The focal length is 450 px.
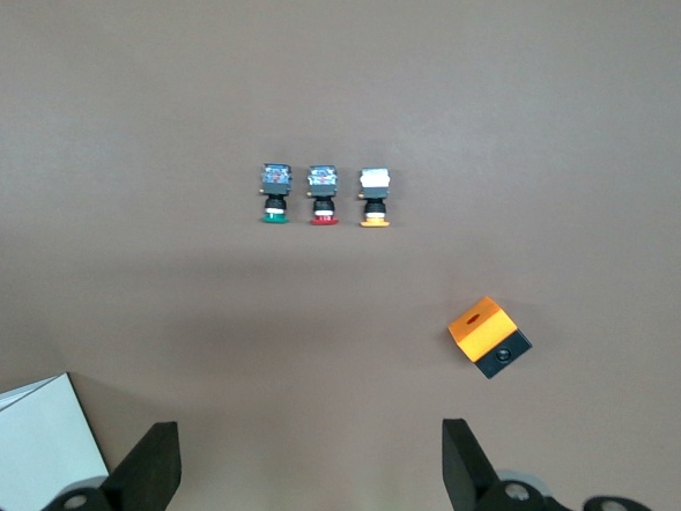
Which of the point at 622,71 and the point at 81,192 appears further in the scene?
the point at 81,192

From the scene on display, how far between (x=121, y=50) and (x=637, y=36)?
0.675m

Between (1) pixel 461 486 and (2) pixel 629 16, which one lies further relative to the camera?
(2) pixel 629 16

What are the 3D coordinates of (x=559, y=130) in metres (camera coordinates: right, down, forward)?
(0.288, -0.165, 0.590)

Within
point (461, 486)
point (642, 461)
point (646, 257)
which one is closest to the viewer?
point (461, 486)

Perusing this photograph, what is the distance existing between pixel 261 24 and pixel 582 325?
602 millimetres

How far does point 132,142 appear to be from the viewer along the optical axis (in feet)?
2.062

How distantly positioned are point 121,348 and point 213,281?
0.183 metres

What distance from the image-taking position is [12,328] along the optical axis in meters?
0.682

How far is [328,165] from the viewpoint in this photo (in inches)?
24.19

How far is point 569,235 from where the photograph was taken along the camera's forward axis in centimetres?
60.9

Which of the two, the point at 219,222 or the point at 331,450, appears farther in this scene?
the point at 331,450

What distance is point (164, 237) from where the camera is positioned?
0.647 meters

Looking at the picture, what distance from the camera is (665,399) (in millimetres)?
635

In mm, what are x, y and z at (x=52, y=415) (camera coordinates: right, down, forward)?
(-412, 229, 630)

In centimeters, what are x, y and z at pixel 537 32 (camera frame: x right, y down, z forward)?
(25.2, -28.5, 57.4)

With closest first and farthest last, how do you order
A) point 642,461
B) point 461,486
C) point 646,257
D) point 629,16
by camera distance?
point 461,486 < point 629,16 < point 646,257 < point 642,461

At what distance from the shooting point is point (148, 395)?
26.97 inches

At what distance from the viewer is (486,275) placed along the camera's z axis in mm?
625

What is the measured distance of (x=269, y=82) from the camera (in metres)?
0.605

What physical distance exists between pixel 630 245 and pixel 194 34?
65.5cm

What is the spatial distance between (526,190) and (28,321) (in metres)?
0.759

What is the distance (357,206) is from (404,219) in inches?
2.61
